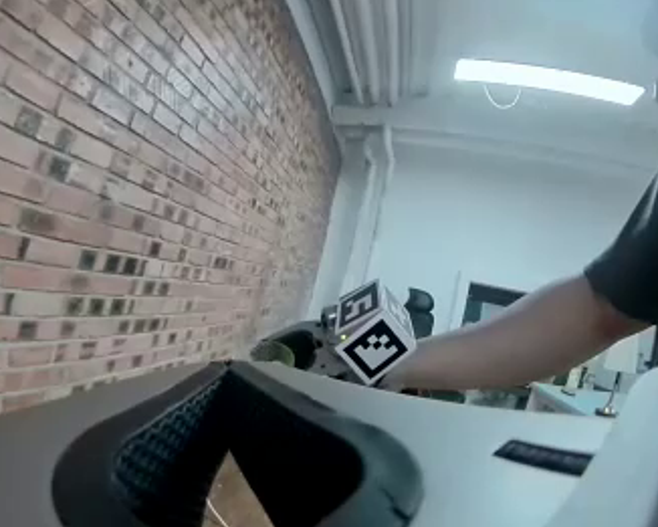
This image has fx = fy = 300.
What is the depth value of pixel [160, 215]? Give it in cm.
About 77.0 cm

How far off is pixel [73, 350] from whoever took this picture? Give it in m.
About 0.577 m

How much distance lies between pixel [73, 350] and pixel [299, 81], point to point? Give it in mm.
About 1711 mm

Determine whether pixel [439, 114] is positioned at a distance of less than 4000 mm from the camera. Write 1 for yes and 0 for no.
1

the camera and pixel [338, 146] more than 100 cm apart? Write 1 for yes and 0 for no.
1

